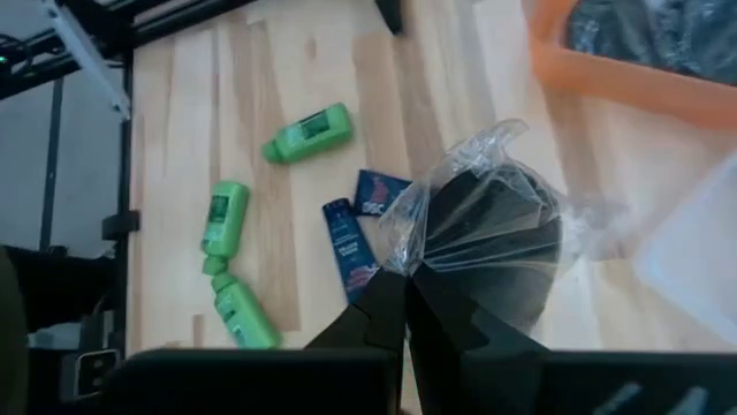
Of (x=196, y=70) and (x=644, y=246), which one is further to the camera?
(x=196, y=70)

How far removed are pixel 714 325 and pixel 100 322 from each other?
0.589 metres

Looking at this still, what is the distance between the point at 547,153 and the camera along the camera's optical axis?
0.331 m

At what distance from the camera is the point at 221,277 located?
0.391m

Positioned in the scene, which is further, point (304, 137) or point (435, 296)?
point (304, 137)

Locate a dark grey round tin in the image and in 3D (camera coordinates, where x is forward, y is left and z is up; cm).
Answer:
(489, 249), at (12.2, -4.0, -1.3)

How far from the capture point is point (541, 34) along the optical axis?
0.308m

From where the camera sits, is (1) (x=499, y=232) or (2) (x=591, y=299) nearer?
(1) (x=499, y=232)

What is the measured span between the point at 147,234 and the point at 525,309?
46.0 centimetres

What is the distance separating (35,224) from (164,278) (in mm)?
1717

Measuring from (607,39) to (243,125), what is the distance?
37.0 cm

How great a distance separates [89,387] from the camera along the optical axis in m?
0.396

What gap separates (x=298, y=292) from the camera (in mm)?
381

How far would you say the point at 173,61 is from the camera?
502 mm

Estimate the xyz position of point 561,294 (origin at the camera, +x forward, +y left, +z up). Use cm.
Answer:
(30.7, -15.9, -7.0)

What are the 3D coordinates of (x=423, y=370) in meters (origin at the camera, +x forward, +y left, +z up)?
(0.083, -0.012, -0.036)

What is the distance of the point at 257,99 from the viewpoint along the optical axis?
1.456ft

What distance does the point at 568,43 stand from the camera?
318 mm
